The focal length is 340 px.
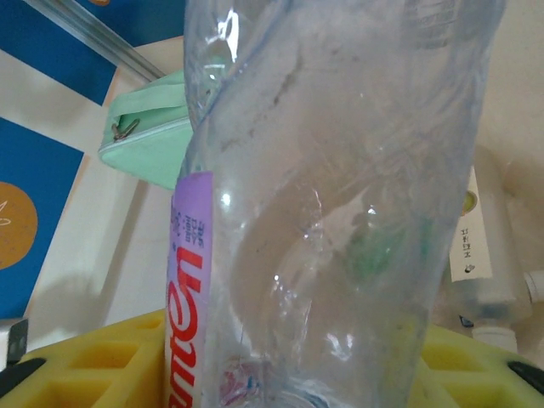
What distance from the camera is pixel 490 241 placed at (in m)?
0.302

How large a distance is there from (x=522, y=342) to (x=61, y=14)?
2.843 ft

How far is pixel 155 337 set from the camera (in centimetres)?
7.2

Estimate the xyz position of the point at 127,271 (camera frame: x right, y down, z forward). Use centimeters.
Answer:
(-30.7, 14.5, 71.6)

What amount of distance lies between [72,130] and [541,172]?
2.495 ft

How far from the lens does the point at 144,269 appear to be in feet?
2.267

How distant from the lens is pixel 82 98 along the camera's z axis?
682 millimetres

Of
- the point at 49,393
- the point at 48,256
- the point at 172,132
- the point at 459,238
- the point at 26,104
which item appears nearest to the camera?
the point at 49,393

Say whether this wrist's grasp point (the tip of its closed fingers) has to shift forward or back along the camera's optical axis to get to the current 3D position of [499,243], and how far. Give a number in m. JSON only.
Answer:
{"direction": "forward", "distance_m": 0.208}

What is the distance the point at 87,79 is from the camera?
685 mm

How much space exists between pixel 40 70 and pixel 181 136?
0.399 meters

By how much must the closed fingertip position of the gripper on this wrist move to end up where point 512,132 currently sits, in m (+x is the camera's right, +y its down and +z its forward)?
(0.208, -0.096, 0.193)

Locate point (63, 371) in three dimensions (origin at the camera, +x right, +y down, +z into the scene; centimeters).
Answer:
(-3.7, 3.0, 5.9)

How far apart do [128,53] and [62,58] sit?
13.6 cm

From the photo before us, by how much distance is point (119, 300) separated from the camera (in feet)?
2.309

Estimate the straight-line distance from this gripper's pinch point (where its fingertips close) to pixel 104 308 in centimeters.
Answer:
75.0

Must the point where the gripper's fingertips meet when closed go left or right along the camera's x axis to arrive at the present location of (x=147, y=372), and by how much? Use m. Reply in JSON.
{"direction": "left", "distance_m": 0.024}

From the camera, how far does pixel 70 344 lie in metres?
0.069

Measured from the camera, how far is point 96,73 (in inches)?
27.50

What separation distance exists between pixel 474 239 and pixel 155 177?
46.0 centimetres

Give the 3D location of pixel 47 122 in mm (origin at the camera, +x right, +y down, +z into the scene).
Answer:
(-428, -156, 634)

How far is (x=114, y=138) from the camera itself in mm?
463

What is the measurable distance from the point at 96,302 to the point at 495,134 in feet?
2.657

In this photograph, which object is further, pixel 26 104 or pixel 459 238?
pixel 26 104

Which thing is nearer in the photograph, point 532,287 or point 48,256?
point 532,287

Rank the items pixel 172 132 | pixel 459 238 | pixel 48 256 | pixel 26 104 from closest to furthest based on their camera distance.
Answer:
1. pixel 459 238
2. pixel 172 132
3. pixel 26 104
4. pixel 48 256

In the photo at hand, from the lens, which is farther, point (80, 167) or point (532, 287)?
point (80, 167)
